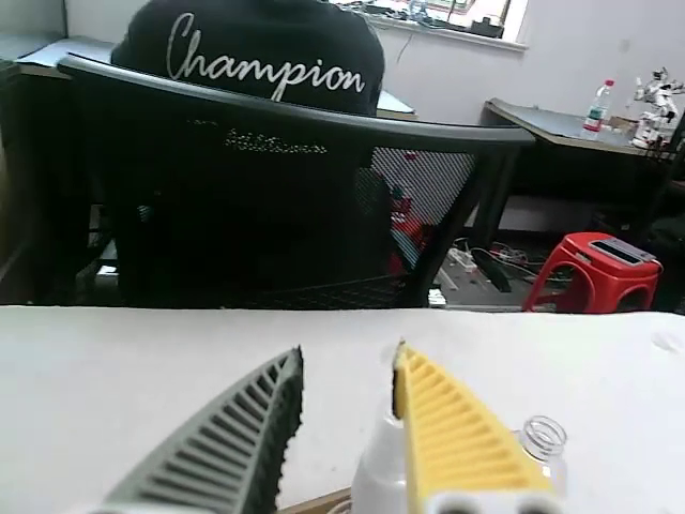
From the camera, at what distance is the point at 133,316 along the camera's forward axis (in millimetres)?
454

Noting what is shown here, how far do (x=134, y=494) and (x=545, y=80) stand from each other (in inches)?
100.03

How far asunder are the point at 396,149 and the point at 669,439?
1.288 feet

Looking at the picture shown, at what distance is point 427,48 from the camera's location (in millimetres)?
2128

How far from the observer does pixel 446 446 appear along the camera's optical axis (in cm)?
8.7

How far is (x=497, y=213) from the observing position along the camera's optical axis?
94.17 inches

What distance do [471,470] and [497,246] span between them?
238.7 centimetres

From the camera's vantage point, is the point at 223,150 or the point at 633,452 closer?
the point at 633,452

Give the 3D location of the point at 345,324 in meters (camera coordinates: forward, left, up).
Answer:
(0.480, -0.001, -0.066)

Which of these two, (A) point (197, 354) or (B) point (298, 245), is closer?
(A) point (197, 354)

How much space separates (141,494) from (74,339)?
399mm

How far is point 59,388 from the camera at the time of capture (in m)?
0.37

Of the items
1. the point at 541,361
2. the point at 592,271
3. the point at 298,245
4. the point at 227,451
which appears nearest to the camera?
the point at 227,451

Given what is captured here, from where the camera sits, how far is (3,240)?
130.0 cm

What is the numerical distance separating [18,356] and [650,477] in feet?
1.67

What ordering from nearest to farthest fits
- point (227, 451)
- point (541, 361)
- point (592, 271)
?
point (227, 451) → point (541, 361) → point (592, 271)

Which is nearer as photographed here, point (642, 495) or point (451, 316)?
point (642, 495)

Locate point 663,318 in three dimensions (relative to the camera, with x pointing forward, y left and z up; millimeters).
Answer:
(566, -373, -70)

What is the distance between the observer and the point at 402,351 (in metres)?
0.12

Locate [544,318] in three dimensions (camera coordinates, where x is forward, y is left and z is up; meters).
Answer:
(0.533, -0.220, -0.066)

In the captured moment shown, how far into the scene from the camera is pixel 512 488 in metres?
0.08

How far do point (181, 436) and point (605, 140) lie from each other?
2.12 metres

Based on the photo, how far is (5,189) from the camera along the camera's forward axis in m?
1.27
